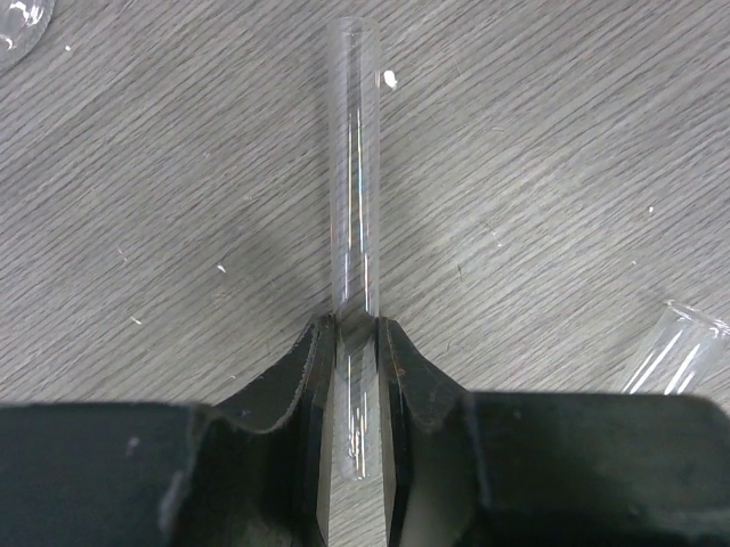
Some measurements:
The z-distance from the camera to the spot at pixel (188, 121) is 0.137 m.
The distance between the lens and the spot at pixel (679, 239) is 0.152 m.
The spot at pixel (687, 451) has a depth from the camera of 0.032 m.
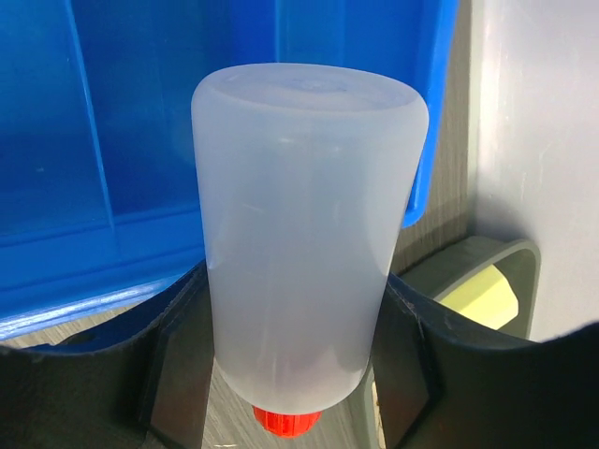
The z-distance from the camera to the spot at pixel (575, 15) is 0.273 m.
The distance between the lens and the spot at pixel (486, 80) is 0.344 m.
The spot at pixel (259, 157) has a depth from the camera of 0.079 m.
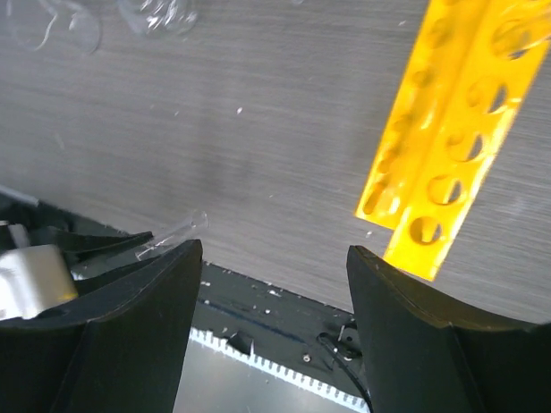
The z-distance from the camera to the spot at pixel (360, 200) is 0.343 m.
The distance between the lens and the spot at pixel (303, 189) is 0.368 m.
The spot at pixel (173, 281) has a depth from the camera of 0.109 m.
